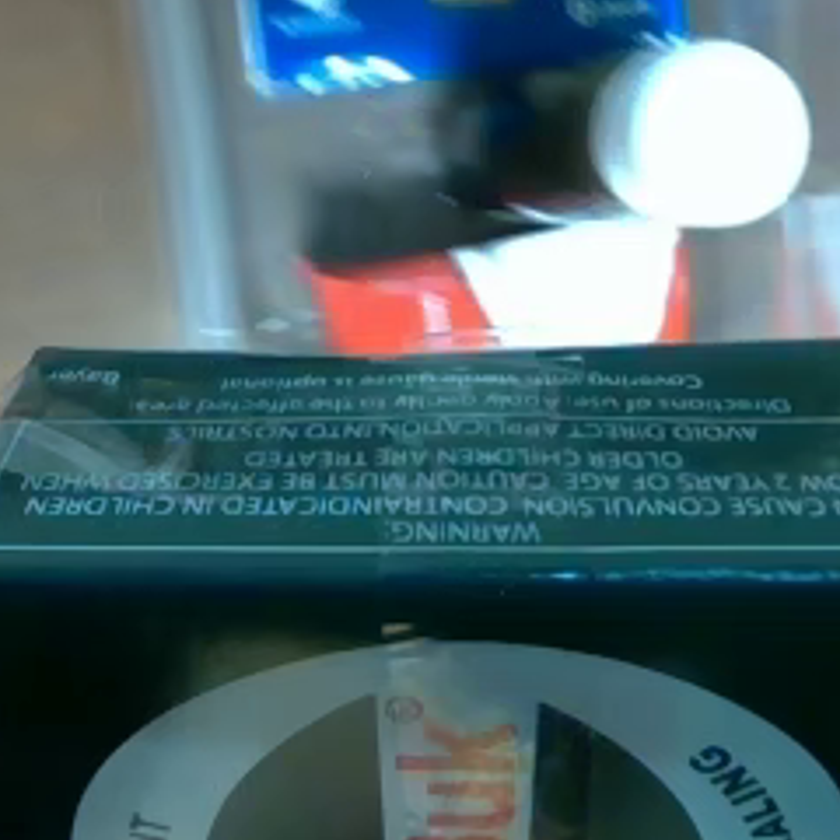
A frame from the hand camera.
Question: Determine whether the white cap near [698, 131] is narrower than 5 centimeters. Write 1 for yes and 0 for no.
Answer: 1

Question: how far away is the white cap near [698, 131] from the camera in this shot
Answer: 179 millimeters

